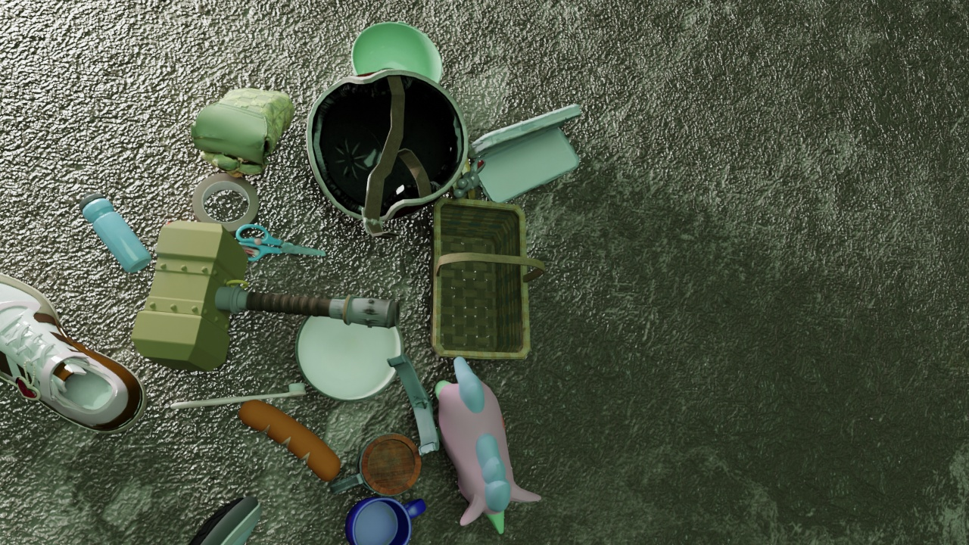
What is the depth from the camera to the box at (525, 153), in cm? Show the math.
Edge pixels: (455, 188), (574, 148)
Actual size parallel to the image plane ≈ 21.6 cm
Size in pixels = √((574 − 455)² + (188 − 148)²) = 126 px
Focal length ≈ 690 px
Distance from the camera = focal length × actual size ÷ size in pixels = 690 × 21.6 ÷ 126 = 118.3 cm
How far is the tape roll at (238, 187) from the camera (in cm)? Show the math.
Edge pixels: (191, 203), (259, 203)
Actual size parallel to the image plane ≈ 10.1 cm
Size in pixels = 259 − 191 = 68 px
Distance from the camera = focal length × actual size ÷ size in pixels = 690 × 10.1 ÷ 68 = 102.5 cm
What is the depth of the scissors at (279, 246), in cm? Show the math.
Edge pixels: (247, 258), (325, 252)
Actual size parallel to the image plane ≈ 11.8 cm
Size in pixels = √((325 − 247)² + (258 − 252)²) = 78 px
Distance from the camera = focal length × actual size ÷ size in pixels = 690 × 11.8 ÷ 78 = 104.4 cm
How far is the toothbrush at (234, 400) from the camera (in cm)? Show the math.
Edge pixels: (169, 405), (305, 388)
Actual size parallel to the image plane ≈ 19.4 cm
Size in pixels = √((305 − 169)² + (405 − 388)²) = 137 px
Distance from the camera = focal length × actual size ÷ size in pixels = 690 × 19.4 ÷ 137 = 97.7 cm
